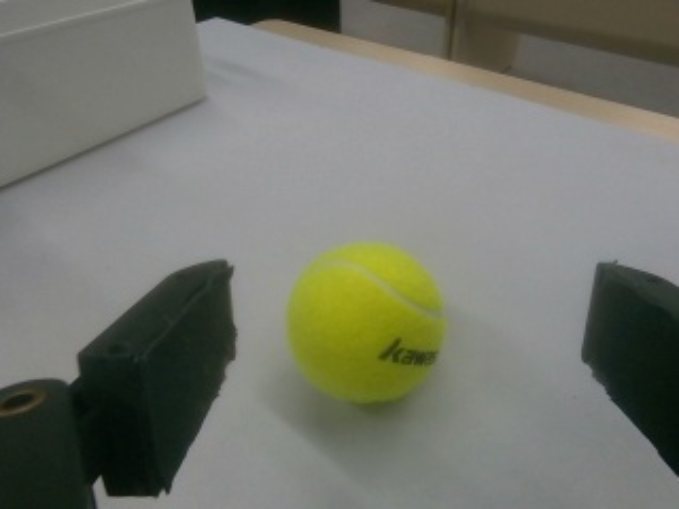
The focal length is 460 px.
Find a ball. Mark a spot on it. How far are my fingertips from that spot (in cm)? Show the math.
Where the fingertips would meet: at (402, 281), depth: about 11.2 cm
Ball: at (366, 321), depth: about 16.9 cm
Forward = object depth - fingertip depth = 16.9 - 11.2 = 5.7 cm
Right of the fingertips: about -0.9 cm
Down from the fingertips: about 1.8 cm
Straight-line distance = sqrt(forward^2 + right^2 + down^2) = sqrt(5.7^2 + (-0.9)^2 + 1.8^2) = 6.0 cm
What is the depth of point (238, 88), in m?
0.461
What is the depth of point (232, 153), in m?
0.367
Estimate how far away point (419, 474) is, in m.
0.188
